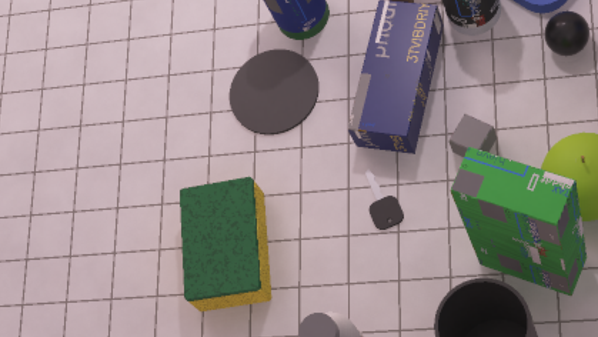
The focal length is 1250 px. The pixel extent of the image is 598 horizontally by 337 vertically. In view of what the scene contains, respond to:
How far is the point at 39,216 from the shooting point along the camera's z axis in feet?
3.978

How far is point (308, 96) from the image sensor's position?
118.1 centimetres

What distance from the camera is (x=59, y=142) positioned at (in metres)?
1.238

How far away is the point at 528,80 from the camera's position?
1134 mm

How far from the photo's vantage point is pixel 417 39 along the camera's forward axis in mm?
1133

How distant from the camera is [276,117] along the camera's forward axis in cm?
118.2

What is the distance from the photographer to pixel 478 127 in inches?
43.21

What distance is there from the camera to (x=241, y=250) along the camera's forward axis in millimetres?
1099

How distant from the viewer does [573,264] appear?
1.004 metres
